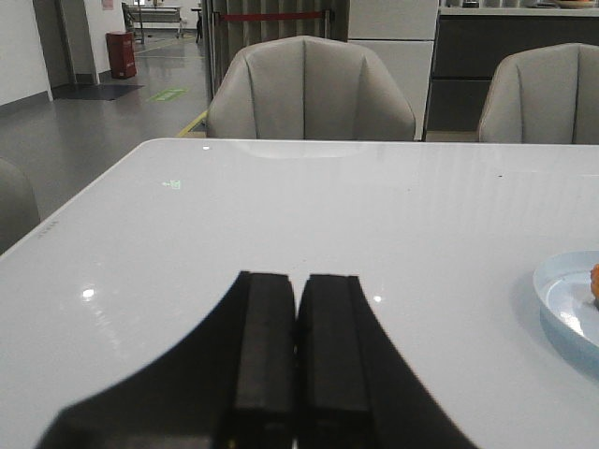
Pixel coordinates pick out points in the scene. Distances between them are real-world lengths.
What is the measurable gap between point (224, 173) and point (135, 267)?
284mm

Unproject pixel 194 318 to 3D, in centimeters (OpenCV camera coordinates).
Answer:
(-9.2, 10.0, 40.1)

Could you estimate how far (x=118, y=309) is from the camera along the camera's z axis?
41.4 centimetres

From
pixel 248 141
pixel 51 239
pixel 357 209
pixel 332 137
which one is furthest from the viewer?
pixel 332 137

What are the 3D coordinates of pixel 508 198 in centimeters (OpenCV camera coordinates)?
(28.6, -0.7, 63.4)

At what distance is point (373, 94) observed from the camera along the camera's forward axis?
43.00 inches

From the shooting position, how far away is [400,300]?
422mm

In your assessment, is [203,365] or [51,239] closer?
[203,365]

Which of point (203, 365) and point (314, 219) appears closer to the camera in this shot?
point (203, 365)

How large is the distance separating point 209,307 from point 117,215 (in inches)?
9.67

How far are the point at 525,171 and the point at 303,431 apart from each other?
2.470ft

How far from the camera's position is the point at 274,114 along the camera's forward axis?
1.137 meters

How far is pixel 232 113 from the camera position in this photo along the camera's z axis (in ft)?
3.479

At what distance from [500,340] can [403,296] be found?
8.8 cm

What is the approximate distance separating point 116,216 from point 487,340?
1.479 ft

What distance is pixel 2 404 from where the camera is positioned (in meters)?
0.316

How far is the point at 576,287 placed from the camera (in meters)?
0.439

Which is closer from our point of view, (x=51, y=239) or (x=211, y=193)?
(x=51, y=239)

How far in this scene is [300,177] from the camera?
28.13 inches

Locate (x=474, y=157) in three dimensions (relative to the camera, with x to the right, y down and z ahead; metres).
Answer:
(0.302, -0.080, 0.798)

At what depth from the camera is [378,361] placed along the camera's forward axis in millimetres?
83

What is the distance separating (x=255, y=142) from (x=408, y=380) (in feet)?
2.718

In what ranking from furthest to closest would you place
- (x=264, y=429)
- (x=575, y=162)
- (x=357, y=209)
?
(x=575, y=162) > (x=357, y=209) > (x=264, y=429)
